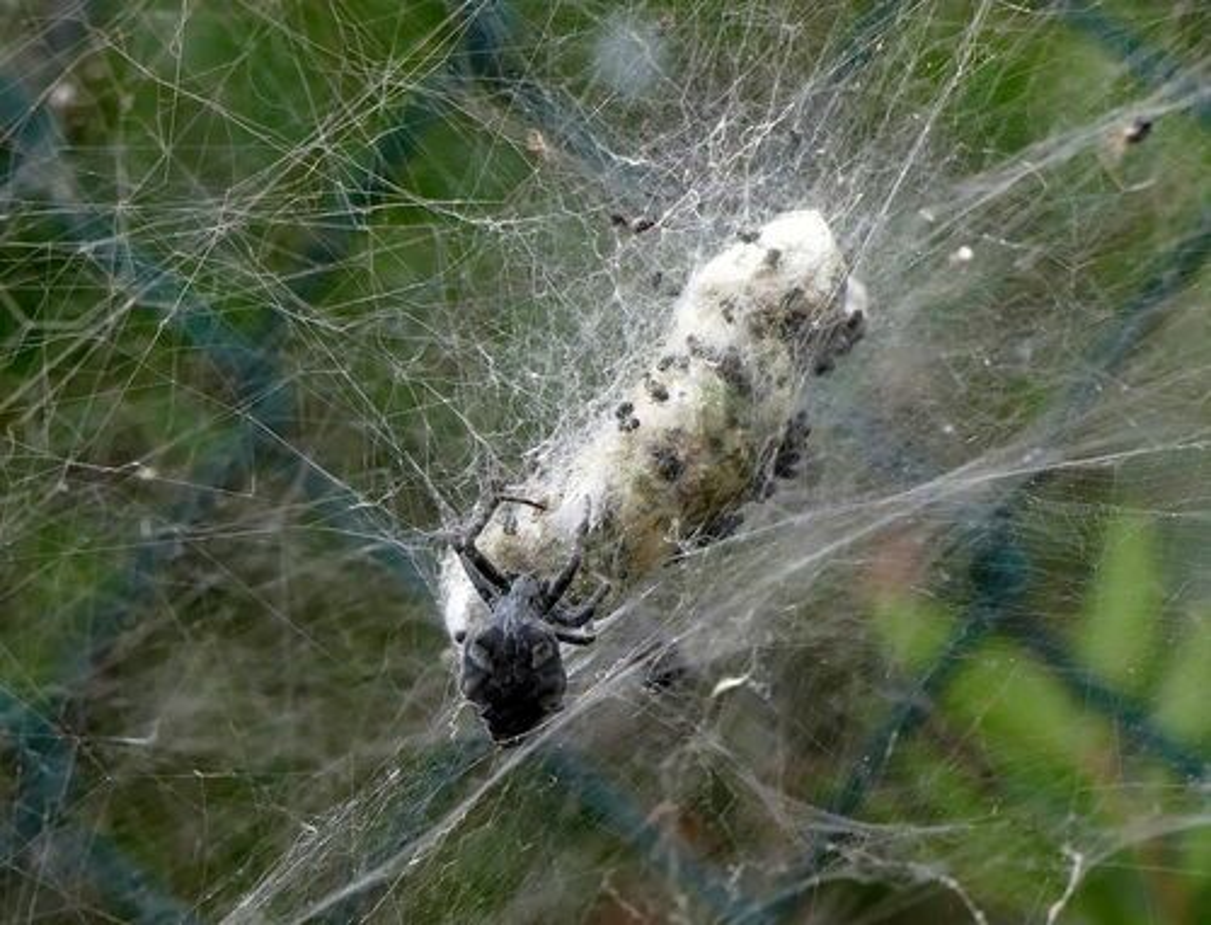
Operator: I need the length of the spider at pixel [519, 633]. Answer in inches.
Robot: 0.9 in
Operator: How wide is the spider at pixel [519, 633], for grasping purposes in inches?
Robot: 0.5 in
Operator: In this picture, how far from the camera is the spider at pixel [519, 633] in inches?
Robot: 9.1 in
